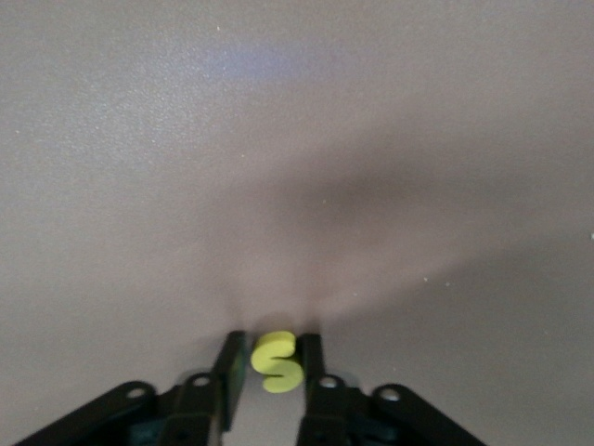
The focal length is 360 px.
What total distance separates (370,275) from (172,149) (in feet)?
0.31

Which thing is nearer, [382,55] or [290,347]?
[382,55]

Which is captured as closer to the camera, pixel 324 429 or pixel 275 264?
pixel 324 429

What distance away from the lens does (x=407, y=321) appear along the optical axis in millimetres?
153

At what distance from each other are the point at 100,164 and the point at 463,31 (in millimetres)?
145

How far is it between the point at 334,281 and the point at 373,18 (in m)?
0.10

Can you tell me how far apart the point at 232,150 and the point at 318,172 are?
0.03 metres

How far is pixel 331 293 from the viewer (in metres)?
0.15

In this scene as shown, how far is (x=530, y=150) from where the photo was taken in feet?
0.45

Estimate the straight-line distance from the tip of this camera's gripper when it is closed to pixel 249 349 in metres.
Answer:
0.01

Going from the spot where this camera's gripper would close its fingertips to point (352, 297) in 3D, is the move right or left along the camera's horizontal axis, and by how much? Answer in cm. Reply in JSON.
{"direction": "right", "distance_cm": 3.3}

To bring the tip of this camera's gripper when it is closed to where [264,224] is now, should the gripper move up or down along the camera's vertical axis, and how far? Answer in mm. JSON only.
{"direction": "up", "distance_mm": 60}

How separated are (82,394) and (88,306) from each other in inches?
1.74

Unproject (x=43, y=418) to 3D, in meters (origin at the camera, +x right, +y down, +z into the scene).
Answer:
(-0.119, 0.090, 0.165)

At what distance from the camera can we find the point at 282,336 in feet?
0.50

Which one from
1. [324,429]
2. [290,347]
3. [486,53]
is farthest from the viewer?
[290,347]

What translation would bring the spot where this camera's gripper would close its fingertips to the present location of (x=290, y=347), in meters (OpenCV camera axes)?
(0.007, -0.008, -0.014)

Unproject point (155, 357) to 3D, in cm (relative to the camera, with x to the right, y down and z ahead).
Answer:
(-6.4, 5.9, 15.8)

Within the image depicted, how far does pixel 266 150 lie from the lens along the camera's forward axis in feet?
0.45

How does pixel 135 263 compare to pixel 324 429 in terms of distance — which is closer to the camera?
pixel 324 429

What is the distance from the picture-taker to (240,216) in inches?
5.67

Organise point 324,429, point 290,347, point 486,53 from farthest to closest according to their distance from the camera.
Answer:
point 290,347 > point 486,53 > point 324,429

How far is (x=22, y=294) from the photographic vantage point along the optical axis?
15.2 cm

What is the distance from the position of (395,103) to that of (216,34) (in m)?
0.07

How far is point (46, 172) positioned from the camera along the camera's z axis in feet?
0.46

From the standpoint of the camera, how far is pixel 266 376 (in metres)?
0.15

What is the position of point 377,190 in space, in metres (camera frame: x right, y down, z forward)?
(0.031, -0.013, 0.141)
